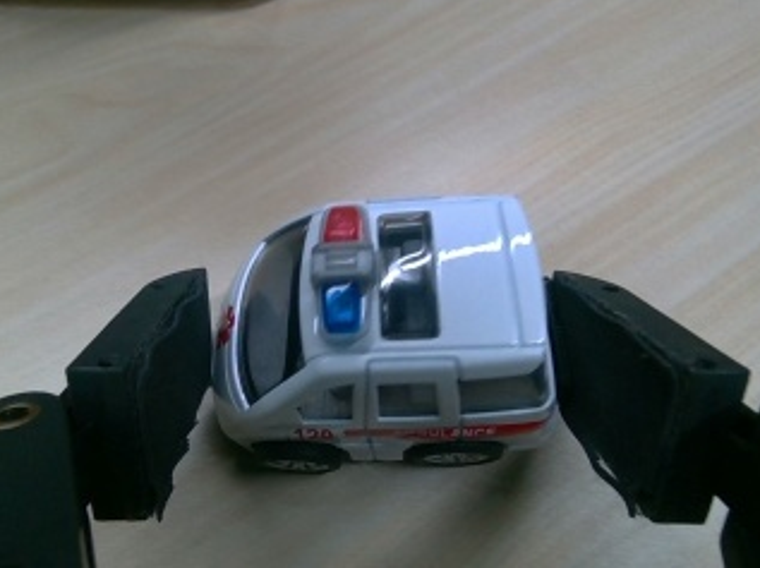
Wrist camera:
### Suppose the white toy police car exactly fills one box and the blue roof light exactly fills another. Which box holds the white toy police car, the bigger box or the smaller box?
A: the bigger box
B: the smaller box
A

### For a close-range photo scan at the same distance, which of the white toy police car or the blue roof light would take fewer shots to cover completely?
A: the blue roof light
B: the white toy police car
A

